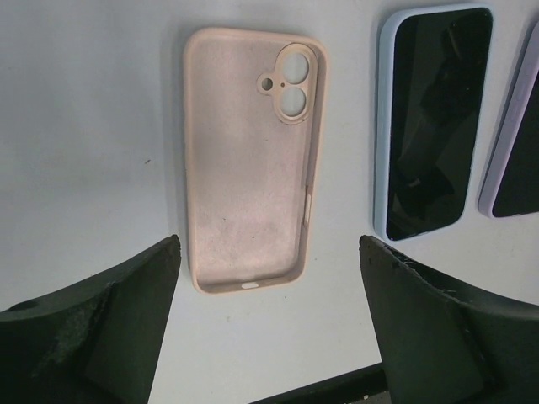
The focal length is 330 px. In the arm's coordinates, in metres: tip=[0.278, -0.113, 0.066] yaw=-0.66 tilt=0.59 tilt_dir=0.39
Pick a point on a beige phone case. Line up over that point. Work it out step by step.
Beige phone case: pixel (251, 155)
Spot straight below the gripper: (239, 201)
Offset right in the image ≈ 0.009 m
Offset up in the image ≈ 0.028 m
Image right, in the arm's axes = (cos(yaw), sin(yaw)) = (cos(-0.66), sin(-0.66)) = (0.790, -0.613)
Image up, in the arm's axes = (-sin(yaw), cos(yaw)) = (0.613, 0.790)
Move = offset right × image right + offset up × image up = 0.009 × (0.790, -0.613) + 0.028 × (0.613, 0.790) = (0.024, 0.017) m
Target = tip + move = (0.278, -0.113) + (0.024, 0.017) = (0.302, -0.096) m
Distance to move = √(0.024² + 0.017²) = 0.029 m
Lined up already (within 0.02 m)? 0.029 ≥ 0.02, so no
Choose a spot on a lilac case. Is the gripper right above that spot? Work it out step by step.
Lilac case: pixel (502, 159)
Spot straight below the gripper: (239, 201)
Offset right in the image ≈ 0.202 m
Offset up in the image ≈ 0.010 m
Image right, in the arm's axes = (cos(yaw), sin(yaw)) = (cos(-0.66), sin(-0.66)) = (0.790, -0.613)
Image up, in the arm's axes = (-sin(yaw), cos(yaw)) = (0.613, 0.790)
Move = offset right × image right + offset up × image up = 0.202 × (0.790, -0.613) + 0.010 × (0.613, 0.790) = (0.166, -0.116) m
Target = tip + move = (0.278, -0.113) + (0.166, -0.116) = (0.444, -0.229) m
Distance to move = √(0.166² + (-0.116)²) = 0.203 m
Lined up (within 0.02 m)? 0.203 ≥ 0.02, so no
